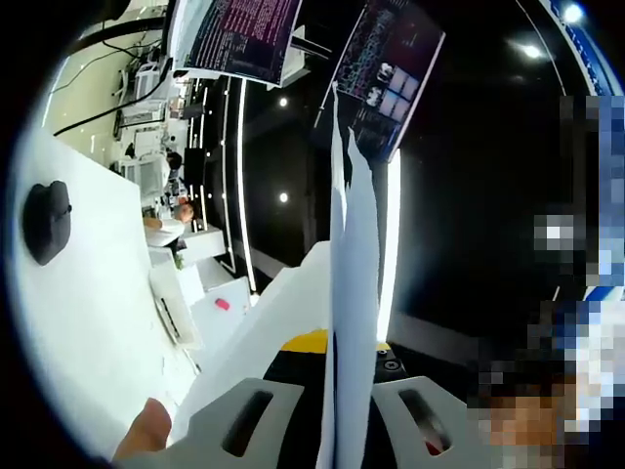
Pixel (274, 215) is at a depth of 12 feet.
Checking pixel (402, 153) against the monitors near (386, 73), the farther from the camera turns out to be pixel (402, 153).
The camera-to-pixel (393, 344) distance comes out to 8 feet.
